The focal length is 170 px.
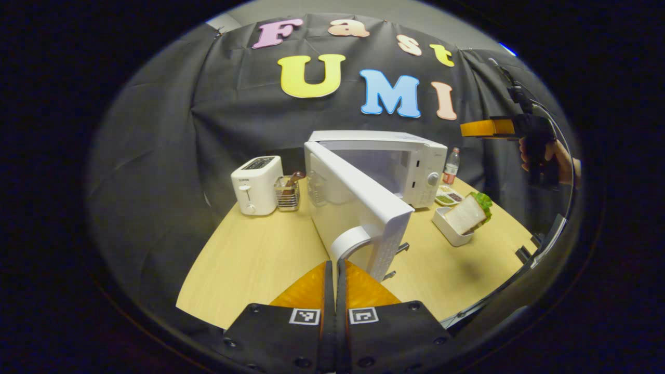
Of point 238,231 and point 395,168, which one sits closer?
point 238,231

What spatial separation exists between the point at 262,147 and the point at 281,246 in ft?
1.903

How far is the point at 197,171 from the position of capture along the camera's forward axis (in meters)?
0.671

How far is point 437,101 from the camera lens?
72.3cm

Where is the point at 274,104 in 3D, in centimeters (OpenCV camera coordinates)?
(-27.6, -47.0, 65.6)

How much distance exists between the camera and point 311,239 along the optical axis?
1.471 feet

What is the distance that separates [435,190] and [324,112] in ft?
2.069

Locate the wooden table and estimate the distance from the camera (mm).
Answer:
(249, 259), 352 mm

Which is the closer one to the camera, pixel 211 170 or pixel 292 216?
pixel 292 216

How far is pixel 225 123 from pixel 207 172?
344mm

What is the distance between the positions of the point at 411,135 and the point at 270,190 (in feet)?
1.915

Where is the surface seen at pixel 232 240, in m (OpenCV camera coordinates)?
(-0.296, 0.167, 0.407)

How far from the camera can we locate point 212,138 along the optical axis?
66.2cm

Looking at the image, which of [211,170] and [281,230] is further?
[211,170]

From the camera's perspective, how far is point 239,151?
740mm

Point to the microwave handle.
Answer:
(352, 240)

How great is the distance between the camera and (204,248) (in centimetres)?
35.7

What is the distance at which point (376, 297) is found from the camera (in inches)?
3.09

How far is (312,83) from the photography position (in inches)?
25.85
